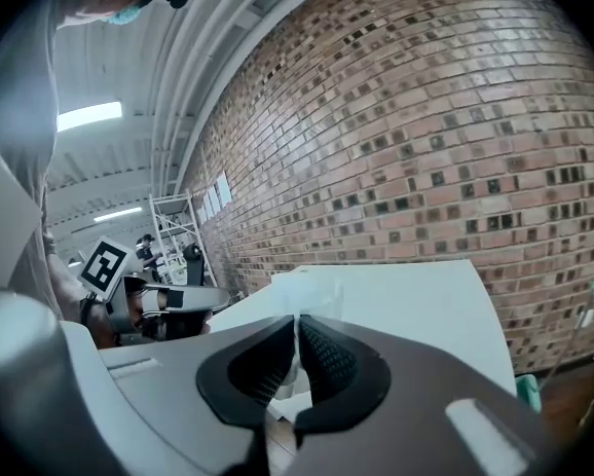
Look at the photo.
Between pixel (430, 194) and pixel (185, 207), the one more in the foreground is pixel (430, 194).
Pixel (161, 180) sits 256.6 centimetres from the camera.
The range from the camera to pixel (411, 180) is 45.8 centimetres.
The Euclidean distance from pixel (161, 180) to pixel (287, 111) measures 342.7 centimetres.
The distance between the lens and pixel (245, 285) is 162.1 centimetres.
